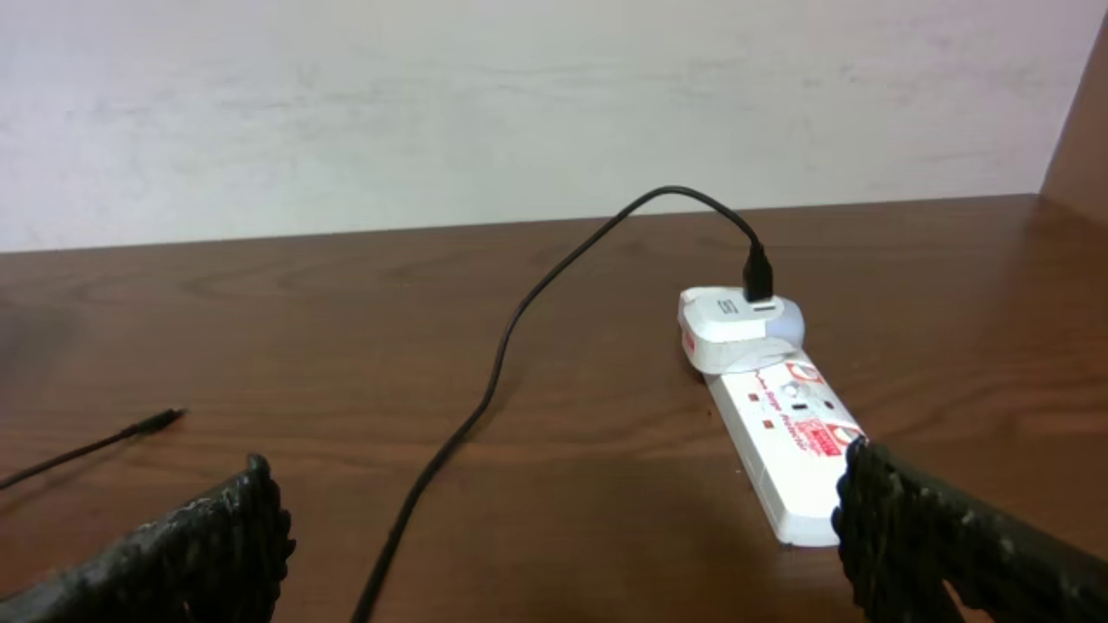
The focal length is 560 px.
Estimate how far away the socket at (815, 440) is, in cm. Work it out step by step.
True span ≈ 6.6 cm
Edge pixels: (747, 471), (856, 422)
Span in the image = √((856 - 747)² + (471 - 422)²) = 120 px
Depth = focal length × true span / span in the image = 560 × 6.6 / 120 = 30.8 cm
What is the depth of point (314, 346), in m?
0.432
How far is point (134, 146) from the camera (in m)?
0.561
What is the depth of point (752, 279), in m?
0.339
